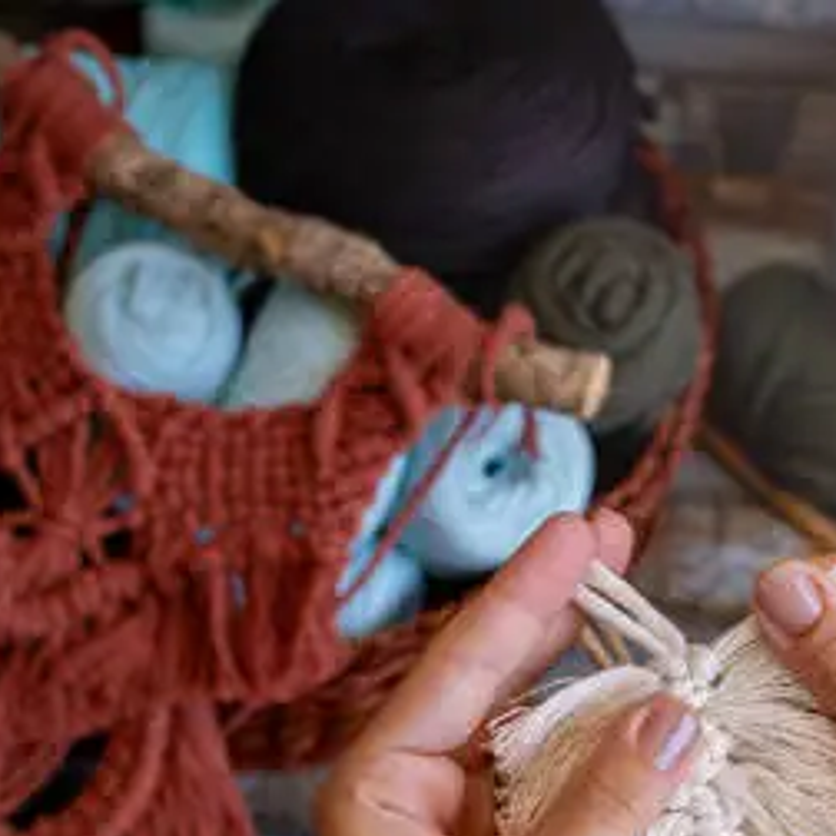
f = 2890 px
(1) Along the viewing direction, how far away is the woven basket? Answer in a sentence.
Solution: It's about 95.7 cm away.
